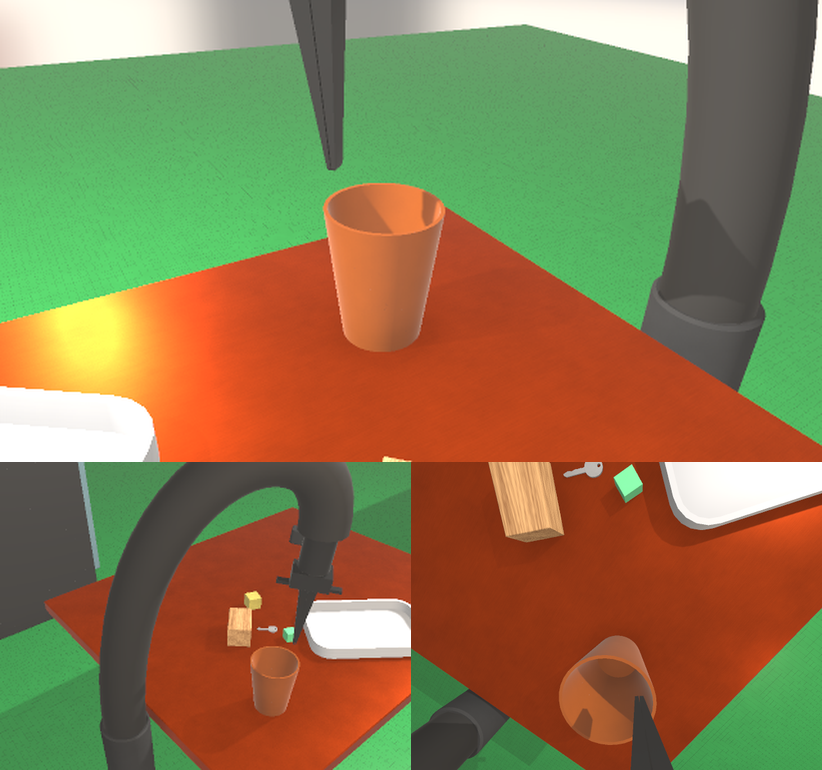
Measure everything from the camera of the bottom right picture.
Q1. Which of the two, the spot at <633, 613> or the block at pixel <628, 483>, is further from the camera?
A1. spot at <633, 613>

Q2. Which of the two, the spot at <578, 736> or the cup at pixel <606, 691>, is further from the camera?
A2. spot at <578, 736>

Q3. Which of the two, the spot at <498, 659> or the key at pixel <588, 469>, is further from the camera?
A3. spot at <498, 659>

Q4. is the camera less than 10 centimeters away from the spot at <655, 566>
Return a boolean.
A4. false

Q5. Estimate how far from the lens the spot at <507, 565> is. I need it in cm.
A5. 29.5

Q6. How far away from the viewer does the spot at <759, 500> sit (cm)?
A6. 24.8

